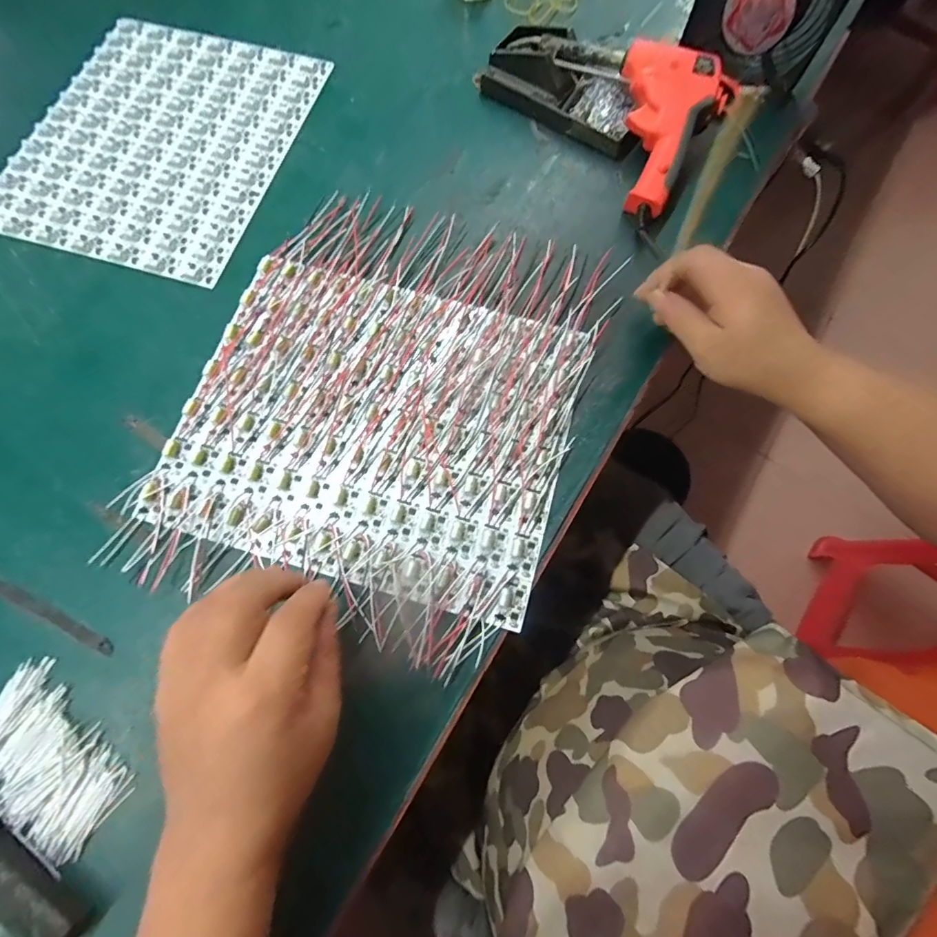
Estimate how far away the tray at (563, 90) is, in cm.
44.1
